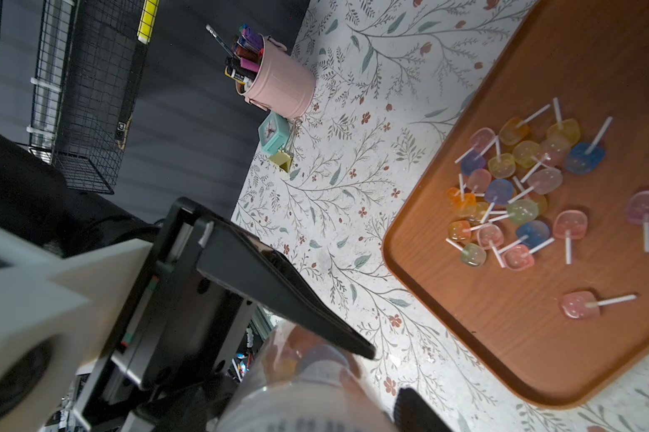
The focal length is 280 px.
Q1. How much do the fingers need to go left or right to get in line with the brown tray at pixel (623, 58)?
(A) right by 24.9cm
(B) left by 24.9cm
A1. (A)

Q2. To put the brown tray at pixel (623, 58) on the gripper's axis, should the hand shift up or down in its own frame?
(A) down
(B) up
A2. (B)

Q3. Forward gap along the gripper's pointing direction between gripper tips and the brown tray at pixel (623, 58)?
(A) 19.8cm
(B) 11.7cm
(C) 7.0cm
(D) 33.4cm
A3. (A)

